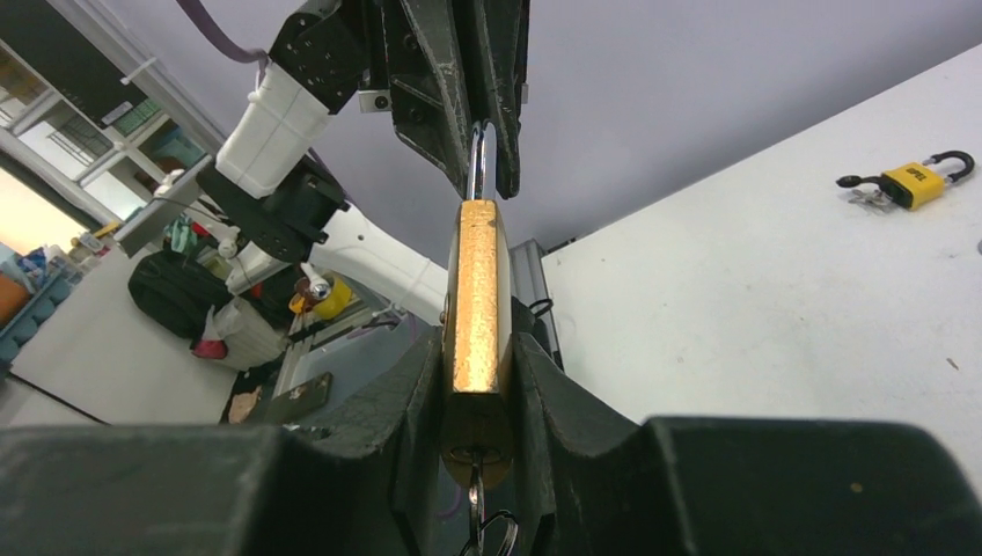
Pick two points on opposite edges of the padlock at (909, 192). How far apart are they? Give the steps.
True size ≈ 5.1 cm
Edge pixels: (903, 165), (914, 209)
Size in pixels = √((914 - 903)² + (209 - 165)²) = 45 px
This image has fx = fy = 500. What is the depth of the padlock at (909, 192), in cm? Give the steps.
Distance = focal length · true size / size in pixels = 500 · 5.1 / 45 = 56.7 cm
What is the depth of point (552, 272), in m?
0.793
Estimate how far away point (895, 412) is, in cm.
42.8
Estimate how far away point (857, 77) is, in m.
0.709
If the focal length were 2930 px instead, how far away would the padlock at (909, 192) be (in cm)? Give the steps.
Distance = focal length · true size / size in pixels = 2930 · 5.1 / 45 = 332.1 cm
